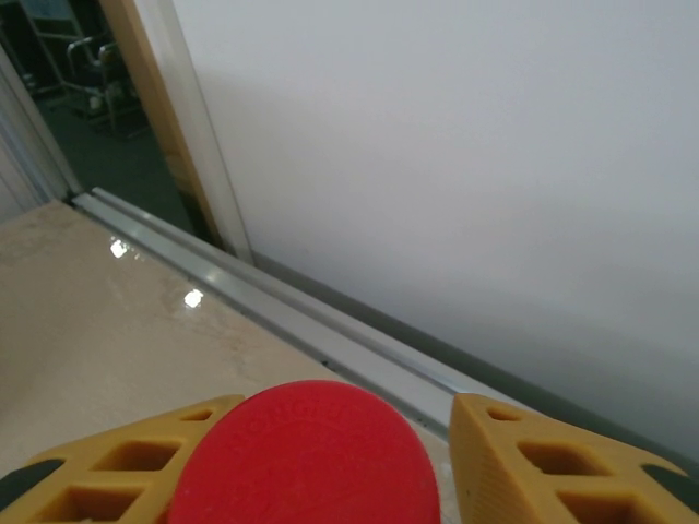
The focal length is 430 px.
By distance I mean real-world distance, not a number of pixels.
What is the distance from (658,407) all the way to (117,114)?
134.75 inches

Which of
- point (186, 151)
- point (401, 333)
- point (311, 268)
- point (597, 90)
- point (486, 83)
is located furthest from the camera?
point (186, 151)

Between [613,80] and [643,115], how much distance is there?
2.0 cm

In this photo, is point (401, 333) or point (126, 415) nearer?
point (126, 415)

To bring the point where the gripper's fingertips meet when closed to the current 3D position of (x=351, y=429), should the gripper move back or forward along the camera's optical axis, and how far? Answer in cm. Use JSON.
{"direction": "back", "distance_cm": 3.5}

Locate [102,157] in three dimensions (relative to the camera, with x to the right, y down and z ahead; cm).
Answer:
(-142.2, -59.1, 248.0)

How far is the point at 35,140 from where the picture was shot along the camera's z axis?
559mm

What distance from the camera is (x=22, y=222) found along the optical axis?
1.723 feet

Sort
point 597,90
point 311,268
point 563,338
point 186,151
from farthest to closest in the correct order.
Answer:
point 186,151 > point 311,268 > point 563,338 > point 597,90

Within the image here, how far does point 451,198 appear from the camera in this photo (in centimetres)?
27.1

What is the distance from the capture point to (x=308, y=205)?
15.09 inches

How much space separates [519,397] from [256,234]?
1.027ft

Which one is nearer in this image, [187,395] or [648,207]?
[648,207]

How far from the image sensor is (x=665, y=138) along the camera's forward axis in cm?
17.9

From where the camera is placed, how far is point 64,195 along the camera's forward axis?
0.590 meters

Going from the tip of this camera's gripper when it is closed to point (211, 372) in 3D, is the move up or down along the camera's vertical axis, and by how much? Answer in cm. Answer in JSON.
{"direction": "down", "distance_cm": 4.4}

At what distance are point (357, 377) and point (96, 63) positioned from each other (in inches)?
132.55

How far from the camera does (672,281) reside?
20.8 cm

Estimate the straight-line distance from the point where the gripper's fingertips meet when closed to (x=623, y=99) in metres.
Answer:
0.178

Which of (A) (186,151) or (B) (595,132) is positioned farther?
(A) (186,151)

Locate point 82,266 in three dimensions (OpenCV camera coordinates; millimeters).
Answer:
(-264, 7, 426)

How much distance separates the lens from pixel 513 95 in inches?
8.32

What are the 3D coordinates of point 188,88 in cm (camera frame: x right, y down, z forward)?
(-15.3, -16.4, 41.3)

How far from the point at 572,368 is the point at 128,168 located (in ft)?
8.153

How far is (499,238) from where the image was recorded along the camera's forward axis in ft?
0.863

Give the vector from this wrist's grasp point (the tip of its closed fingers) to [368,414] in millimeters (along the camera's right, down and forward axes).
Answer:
(2, -12, -33)

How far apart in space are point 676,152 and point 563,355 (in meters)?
0.146
